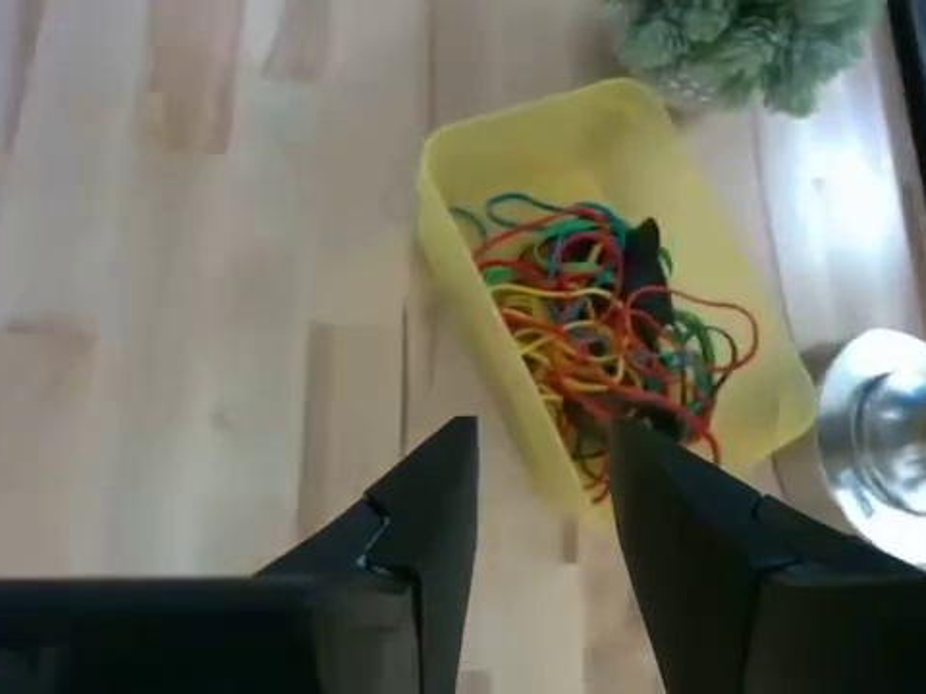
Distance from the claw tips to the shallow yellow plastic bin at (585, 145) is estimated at 261 millimetres.
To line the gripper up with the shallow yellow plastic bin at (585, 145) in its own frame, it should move 36 millimetres to the right and 37 millimetres up.
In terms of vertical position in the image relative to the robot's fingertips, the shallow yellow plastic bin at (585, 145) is further up.
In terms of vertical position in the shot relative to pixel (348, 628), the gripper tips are further up.
